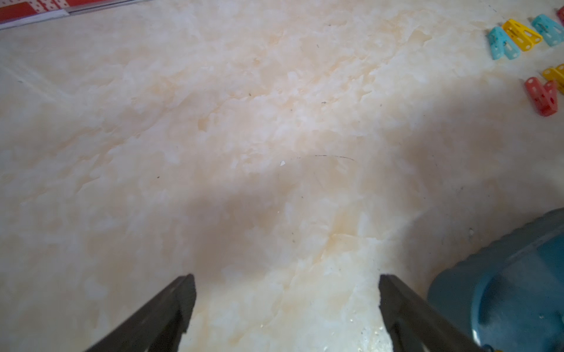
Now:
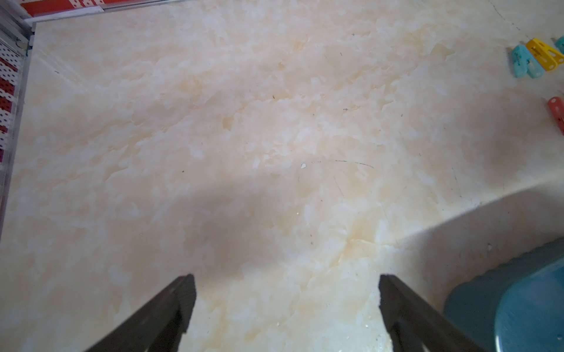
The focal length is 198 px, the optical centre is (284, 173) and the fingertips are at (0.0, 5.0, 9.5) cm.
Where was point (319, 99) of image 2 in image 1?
[296, 94]
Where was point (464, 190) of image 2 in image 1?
[445, 177]
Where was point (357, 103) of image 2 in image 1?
[336, 95]
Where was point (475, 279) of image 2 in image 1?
[458, 264]
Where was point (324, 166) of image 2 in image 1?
[304, 162]
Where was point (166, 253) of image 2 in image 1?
[144, 263]
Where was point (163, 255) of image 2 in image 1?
[141, 265]
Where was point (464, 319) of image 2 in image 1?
[447, 306]
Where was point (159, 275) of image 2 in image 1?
[137, 286]
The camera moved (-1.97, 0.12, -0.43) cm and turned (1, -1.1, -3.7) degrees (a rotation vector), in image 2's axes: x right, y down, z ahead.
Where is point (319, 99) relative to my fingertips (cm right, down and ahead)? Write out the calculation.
In image 1: (296, 94)
Lens distortion: small
Without the rotation = (296, 94) rotated by (-1, 1.1, 3.7) degrees = (305, 99)
Disparity in x = 305 − 319 = -14 px
Pixels from centre = 305 − 284 = 21 px
Depth = (focal length × move right − pixels from centre × move ahead) ÷ disparity = (198 × (-1.97) − 21 × (-0.43)) ÷ (-14) = (-390.06 − (-9.03)) ÷ (-14) = -381.03 ÷ (-14) = 27.2 cm
Right of the camera ≈ 4.7 cm
Down from the camera ≈ -9.5 cm
Offset = (right, down, depth) − fingertips = (4.7, -9.5, 27.2) − (0.0, 5.0, 9.5) = (4.7, -14.5, 17.7) cm
Between the fingers? no
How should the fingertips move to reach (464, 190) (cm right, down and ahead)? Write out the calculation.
In image 1: (445, 177)
Lens distortion: small
Without the rotation = (445, 177) rotated by (-1, 1.1, 3.7) degrees = (451, 191)
Disparity in x = 451 − 464 = -13 px
Pixels from centre = 451 − 284 = 167 px
Depth = (focal length × move right − pixels from centre × move ahead) ÷ disparity = (198 × (-1.97) − 167 × (-0.43)) ÷ (-13) = (-390.06 − (-71.81)) ÷ (-13) = -318.25 ÷ (-13) = 24.5 cm
Right of the camera = (x − centre x) × depth ÷ focal length = (464 − 284) × 24.5 ÷ 198 = 22.3 cm
Down from the camera = (y − centre y) × depth ÷ focal length = (190 − 173) × 24.5 ÷ 198 = 2.1 cm
Offset = (right, down, depth) − fingertips = (22.3, 2.1, 24.5) − (0.0, 5.0, 9.5) = (22.3, -2.9, 15.0) cm
Between the fingers? no
